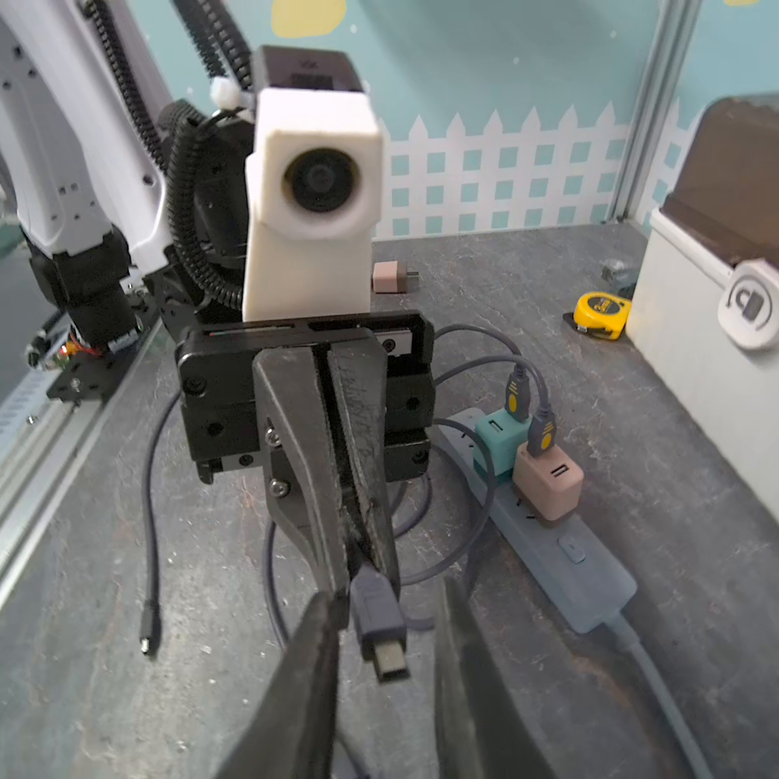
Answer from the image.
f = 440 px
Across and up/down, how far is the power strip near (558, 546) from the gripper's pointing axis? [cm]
Go 12.1cm to the right and 13.8cm down.
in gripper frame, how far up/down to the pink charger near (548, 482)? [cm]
Shift 9.2cm down.
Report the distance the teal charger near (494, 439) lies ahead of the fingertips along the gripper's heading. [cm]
19.5cm.
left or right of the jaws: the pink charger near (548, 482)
I'm going with right.
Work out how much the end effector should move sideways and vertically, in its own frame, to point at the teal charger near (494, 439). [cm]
Go 8.1cm to the right and 8.5cm down.
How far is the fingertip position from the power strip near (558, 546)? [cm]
The gap is 24.0cm.
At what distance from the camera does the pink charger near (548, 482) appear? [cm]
27.8cm from the camera.
